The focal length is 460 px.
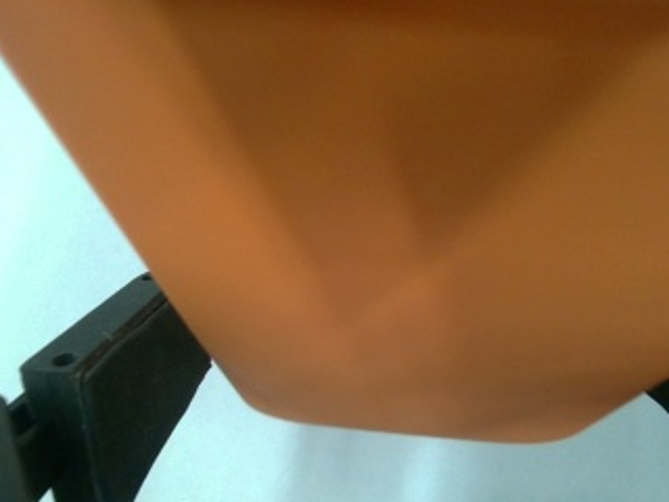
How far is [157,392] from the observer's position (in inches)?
3.03

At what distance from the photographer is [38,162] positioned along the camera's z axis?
0.632ft

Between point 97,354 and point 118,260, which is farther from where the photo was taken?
point 118,260

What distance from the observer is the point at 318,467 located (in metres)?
0.151

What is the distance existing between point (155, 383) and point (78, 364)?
0.019m

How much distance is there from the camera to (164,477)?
158 mm

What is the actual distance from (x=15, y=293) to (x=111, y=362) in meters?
0.148

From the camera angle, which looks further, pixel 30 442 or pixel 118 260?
pixel 118 260

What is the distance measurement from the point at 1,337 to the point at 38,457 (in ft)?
0.483

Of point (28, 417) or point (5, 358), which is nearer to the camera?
point (28, 417)

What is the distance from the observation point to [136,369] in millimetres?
70

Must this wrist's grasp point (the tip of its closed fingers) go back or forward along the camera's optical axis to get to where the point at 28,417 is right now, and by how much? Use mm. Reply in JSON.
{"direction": "back", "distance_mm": 52}

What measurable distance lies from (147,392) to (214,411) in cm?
9.3

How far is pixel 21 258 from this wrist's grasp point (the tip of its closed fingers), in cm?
15.6

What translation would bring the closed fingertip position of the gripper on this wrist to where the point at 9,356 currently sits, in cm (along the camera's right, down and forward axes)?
(-13.7, 3.1, 6.3)

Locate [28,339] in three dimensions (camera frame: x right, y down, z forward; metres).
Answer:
(-0.113, 0.033, 0.176)

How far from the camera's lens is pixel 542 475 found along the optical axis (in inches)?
5.55

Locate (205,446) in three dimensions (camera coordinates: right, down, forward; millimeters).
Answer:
(-44, 67, 158)

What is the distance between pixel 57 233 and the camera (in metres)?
0.184

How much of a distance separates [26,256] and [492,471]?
0.188 meters

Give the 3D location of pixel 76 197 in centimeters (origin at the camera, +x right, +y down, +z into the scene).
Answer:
(-10.2, -2.1, 18.7)

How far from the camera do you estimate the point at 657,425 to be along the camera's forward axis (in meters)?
0.139

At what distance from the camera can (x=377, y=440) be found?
151 millimetres
